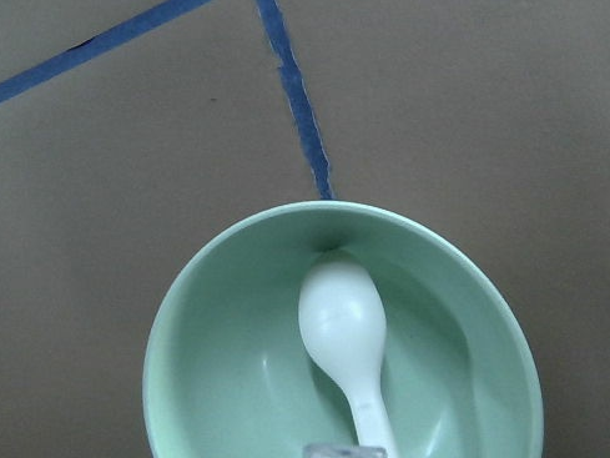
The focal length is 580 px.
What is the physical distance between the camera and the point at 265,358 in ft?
0.813

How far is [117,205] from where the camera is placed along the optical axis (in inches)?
11.01

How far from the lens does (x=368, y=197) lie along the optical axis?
24.7 centimetres

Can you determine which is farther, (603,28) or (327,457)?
(603,28)

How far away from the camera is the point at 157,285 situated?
0.275 m

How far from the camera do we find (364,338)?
211 mm

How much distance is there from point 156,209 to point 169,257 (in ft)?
0.079

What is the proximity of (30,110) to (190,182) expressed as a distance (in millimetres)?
98

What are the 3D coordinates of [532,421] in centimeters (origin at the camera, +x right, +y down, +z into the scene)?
(6.9, 5.8, 17.7)

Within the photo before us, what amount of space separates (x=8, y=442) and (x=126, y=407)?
0.244 feet

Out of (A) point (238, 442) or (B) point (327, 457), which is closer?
(B) point (327, 457)

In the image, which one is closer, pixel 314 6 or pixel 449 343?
pixel 449 343

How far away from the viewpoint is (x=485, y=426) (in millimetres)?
210

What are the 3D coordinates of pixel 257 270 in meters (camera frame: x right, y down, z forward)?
(-0.019, 0.016, 0.228)

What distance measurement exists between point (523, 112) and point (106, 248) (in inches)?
7.84

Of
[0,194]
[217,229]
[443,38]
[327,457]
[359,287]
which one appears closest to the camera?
[327,457]

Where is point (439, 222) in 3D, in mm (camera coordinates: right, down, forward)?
(56, -3, 239)

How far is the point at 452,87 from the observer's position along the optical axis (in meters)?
0.237

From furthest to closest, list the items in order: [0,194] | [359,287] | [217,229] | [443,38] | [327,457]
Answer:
[0,194] → [217,229] → [443,38] → [359,287] → [327,457]

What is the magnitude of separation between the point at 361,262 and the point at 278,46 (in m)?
0.105

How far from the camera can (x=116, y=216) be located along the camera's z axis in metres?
0.280

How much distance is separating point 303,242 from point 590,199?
0.367ft

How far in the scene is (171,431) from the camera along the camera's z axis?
8.59 inches
